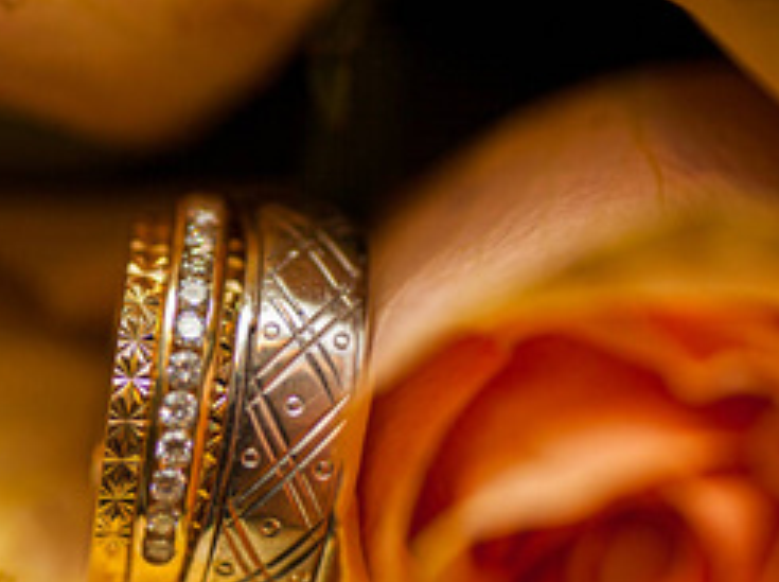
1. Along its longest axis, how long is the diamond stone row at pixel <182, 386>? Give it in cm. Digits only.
1.6
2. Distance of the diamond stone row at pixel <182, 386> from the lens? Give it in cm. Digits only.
9.8
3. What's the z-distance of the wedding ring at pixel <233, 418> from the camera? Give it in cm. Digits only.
9.7
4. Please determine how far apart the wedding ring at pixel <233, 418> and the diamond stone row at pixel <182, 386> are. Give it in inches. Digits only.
0.1
